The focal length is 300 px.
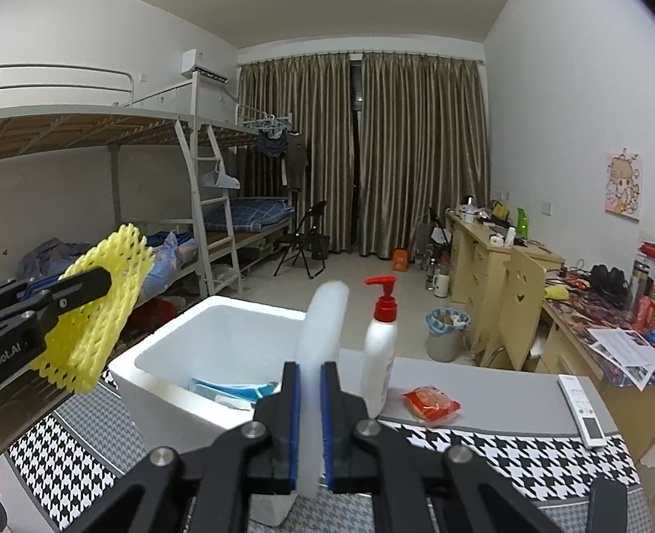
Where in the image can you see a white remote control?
(582, 417)

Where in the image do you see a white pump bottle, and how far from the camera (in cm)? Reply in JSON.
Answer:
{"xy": [380, 346], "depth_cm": 33.2}

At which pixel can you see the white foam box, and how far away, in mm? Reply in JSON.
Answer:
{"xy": [153, 381], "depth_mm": 196}

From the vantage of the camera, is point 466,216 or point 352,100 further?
point 352,100

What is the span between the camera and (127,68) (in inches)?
73.58

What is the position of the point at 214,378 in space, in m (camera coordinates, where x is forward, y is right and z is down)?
(0.339, -0.141, 0.139)

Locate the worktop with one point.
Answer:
[480,444]

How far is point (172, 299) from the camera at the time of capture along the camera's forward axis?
2021 millimetres

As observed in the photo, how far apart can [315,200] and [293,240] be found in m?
0.879

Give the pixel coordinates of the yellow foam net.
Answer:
(109, 317)

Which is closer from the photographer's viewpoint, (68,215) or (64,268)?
(64,268)

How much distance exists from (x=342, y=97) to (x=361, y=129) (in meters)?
0.495

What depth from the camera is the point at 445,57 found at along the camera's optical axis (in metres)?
2.902

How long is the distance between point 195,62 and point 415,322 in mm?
3432

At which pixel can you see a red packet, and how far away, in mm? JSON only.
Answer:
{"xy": [431, 403], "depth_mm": 366}

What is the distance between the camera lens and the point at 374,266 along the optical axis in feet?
11.437

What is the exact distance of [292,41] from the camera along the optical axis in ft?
10.758

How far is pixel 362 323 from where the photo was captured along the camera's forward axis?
84.70 inches

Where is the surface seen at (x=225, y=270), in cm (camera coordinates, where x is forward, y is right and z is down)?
(235.2, -83.0, 2.2)

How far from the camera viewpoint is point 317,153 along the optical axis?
3662mm

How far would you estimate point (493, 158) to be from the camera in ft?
9.829

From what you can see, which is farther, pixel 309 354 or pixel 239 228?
pixel 239 228

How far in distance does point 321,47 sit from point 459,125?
204.5 centimetres
